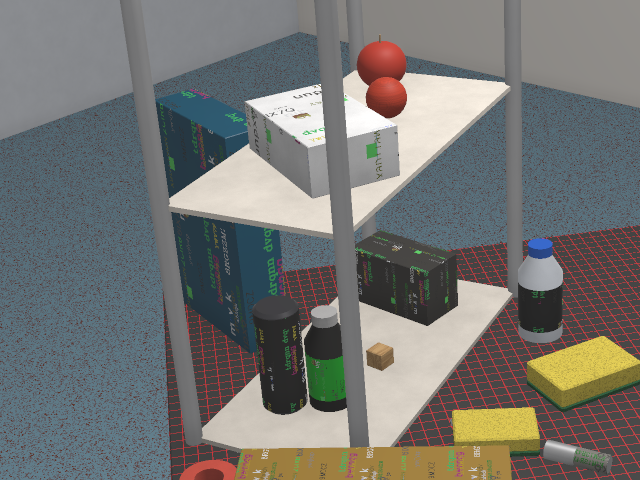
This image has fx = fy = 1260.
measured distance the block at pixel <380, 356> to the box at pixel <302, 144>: 1.2 ft.
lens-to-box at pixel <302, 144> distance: 4.2 ft.
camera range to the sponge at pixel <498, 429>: 4.5 ft.
